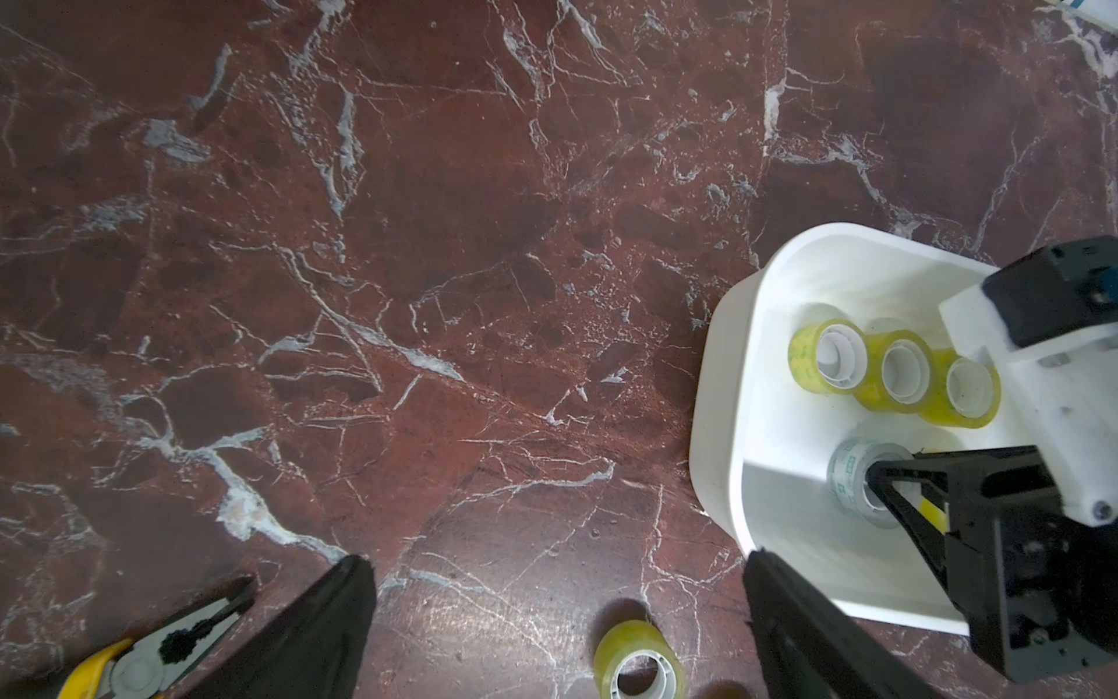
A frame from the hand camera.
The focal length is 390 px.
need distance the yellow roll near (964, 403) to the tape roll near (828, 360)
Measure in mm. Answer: 88 mm.
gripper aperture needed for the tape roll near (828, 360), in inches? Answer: 1.8 in.
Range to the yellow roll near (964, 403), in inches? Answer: 9.7 in.
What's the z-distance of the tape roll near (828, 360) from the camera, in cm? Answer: 24.7 cm.
